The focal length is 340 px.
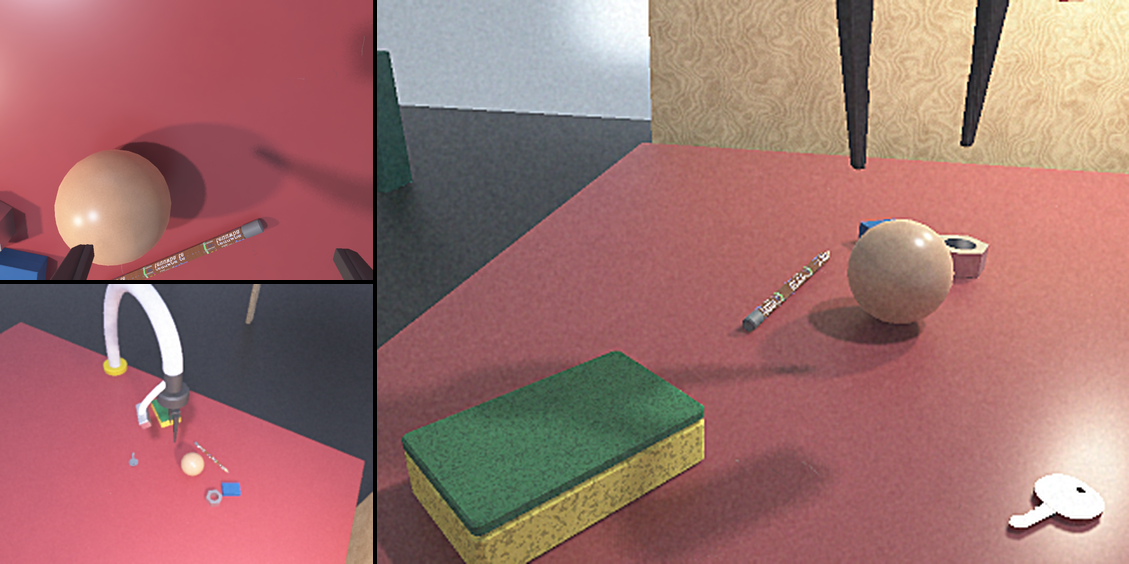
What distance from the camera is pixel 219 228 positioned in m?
0.246

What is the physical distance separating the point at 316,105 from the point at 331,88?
0.012m

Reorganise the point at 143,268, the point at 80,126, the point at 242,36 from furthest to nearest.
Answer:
the point at 143,268 > the point at 80,126 > the point at 242,36

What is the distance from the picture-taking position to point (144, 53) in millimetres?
199

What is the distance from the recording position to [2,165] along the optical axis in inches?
9.17

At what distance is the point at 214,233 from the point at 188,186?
0.044 meters

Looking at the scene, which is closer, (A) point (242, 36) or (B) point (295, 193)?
(A) point (242, 36)

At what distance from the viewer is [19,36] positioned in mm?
198

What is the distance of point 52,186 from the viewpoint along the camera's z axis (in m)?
0.238

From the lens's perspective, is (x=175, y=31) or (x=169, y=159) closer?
(x=175, y=31)

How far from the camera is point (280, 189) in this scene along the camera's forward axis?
0.231m

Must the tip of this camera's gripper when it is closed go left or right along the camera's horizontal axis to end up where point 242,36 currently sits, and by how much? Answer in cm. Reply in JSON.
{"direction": "right", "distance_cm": 2.4}

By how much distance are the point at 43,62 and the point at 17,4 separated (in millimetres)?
34

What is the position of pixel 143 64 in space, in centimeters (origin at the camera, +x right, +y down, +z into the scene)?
(-2.5, -4.5, 20.1)

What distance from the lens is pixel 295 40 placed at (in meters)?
0.192

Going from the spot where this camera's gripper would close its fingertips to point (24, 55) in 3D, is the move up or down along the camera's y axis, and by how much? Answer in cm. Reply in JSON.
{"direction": "up", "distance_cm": 8.2}

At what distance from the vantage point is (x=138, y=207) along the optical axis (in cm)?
17.4

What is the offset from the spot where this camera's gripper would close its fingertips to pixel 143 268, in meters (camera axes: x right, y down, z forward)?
(-0.041, 0.066, 0.161)

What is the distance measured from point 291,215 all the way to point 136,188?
0.121m

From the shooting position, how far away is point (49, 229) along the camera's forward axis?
9.97 inches

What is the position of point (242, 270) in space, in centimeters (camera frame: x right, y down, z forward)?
(4.3, 10.0, 26.0)

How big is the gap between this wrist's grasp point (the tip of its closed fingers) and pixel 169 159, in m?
0.132

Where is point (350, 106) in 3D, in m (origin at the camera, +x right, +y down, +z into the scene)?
(0.100, -0.020, 0.206)

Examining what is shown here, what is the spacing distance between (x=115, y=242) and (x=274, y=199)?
0.378 ft

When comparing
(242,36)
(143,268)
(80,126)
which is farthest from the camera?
(143,268)

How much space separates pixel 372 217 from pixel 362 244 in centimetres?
2.4
